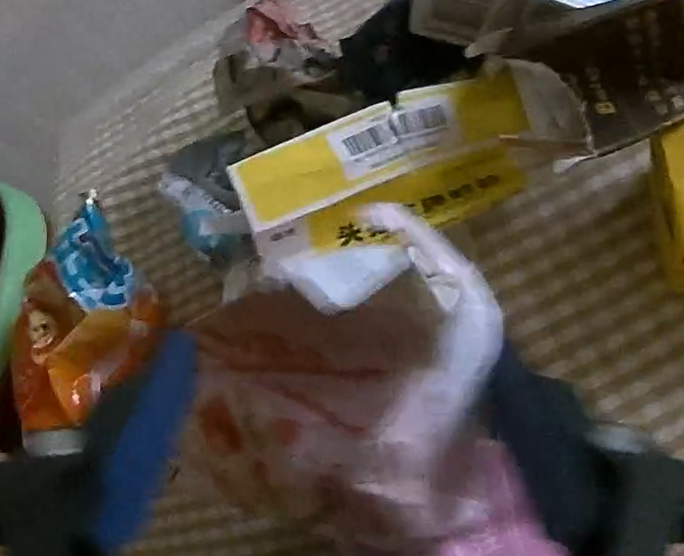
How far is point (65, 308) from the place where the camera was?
23.3cm

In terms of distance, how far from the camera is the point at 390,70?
219 mm

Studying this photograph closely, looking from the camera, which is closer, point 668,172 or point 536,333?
point 668,172

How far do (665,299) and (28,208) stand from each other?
0.392 meters

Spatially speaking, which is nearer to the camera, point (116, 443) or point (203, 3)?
point (116, 443)

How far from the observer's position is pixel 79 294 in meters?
0.231

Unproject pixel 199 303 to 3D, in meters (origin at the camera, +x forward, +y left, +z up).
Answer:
(0.271, 0.072, -0.014)

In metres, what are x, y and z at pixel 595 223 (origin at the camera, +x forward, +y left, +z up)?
(0.202, -0.101, 0.019)

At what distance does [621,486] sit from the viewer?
69mm

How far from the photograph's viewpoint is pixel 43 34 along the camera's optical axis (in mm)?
520

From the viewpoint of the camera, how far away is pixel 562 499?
0.072 meters

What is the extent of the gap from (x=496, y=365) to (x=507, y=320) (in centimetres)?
10.4

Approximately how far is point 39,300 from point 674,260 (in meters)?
0.269

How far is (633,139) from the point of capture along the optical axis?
169 millimetres

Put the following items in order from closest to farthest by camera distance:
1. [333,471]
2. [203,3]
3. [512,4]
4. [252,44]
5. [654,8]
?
[333,471] < [654,8] < [512,4] < [252,44] < [203,3]

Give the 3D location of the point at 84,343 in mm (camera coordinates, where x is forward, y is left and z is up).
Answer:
(238, 121, -34)

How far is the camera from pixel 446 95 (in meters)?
0.189

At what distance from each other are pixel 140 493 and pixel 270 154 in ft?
0.419

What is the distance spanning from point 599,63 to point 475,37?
51mm

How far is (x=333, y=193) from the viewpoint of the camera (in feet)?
0.601

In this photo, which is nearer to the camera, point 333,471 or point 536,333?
point 333,471

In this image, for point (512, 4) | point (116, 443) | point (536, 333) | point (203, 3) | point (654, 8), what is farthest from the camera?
point (203, 3)

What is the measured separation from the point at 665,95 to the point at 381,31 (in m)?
0.120
